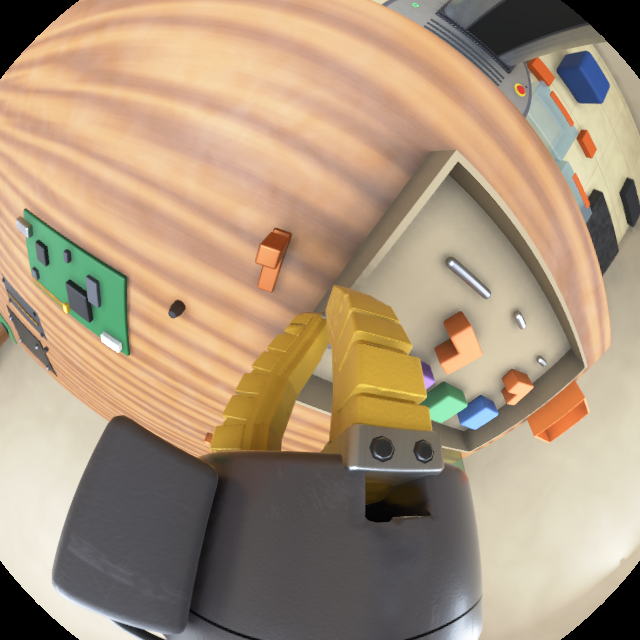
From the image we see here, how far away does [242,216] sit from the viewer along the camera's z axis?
179mm

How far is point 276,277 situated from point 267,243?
0.183 feet

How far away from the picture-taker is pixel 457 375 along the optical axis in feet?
0.899

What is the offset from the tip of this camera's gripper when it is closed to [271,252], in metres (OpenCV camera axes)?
(-0.041, -0.045, 0.011)

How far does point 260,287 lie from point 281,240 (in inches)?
2.42

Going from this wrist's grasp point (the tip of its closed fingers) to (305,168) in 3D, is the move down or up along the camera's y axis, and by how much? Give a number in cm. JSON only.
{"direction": "up", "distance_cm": 11.2}

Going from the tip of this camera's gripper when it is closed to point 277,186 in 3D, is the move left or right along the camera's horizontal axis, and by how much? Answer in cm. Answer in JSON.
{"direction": "left", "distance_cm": 4.2}

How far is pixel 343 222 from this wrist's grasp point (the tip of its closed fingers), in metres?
0.085

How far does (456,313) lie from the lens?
0.216 meters

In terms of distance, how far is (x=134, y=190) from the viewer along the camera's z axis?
0.160 m

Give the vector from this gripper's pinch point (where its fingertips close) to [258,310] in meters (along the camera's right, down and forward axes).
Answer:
(-0.070, -0.010, 0.094)

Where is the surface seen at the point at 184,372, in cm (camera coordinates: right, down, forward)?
(-20.0, 7.7, 31.2)

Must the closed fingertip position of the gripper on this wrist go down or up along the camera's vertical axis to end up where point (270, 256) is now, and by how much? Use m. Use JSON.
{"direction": "up", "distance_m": 0.042}

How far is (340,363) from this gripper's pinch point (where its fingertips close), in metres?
0.077

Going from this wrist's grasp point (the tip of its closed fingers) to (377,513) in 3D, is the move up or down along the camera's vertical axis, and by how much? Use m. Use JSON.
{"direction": "down", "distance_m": 0.047}

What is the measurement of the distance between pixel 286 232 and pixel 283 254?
0.022 meters

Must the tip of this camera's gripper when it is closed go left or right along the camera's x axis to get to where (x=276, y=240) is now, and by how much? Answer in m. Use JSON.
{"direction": "left", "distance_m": 0.040}

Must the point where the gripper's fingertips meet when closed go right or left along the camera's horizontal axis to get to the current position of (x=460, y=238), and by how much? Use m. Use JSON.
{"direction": "right", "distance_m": 0.111}

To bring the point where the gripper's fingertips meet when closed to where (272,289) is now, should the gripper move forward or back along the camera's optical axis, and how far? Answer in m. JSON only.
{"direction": "forward", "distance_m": 0.073}

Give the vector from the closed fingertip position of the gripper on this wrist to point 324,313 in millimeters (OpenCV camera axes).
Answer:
(-7, -4, -6)
